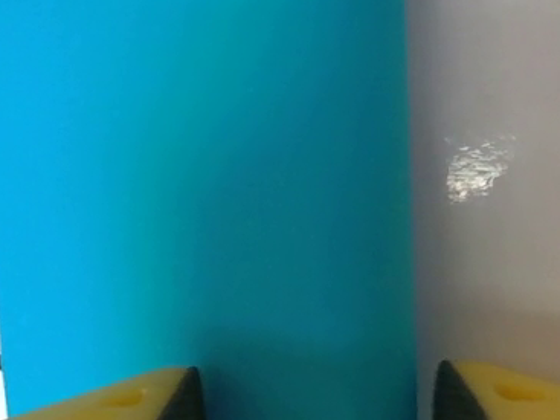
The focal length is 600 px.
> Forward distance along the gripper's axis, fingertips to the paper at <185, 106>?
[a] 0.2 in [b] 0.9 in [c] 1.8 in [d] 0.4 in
b
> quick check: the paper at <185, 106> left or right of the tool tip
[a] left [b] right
a
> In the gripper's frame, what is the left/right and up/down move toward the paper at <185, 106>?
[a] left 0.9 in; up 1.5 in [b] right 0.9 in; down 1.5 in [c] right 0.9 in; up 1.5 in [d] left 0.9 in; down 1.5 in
a
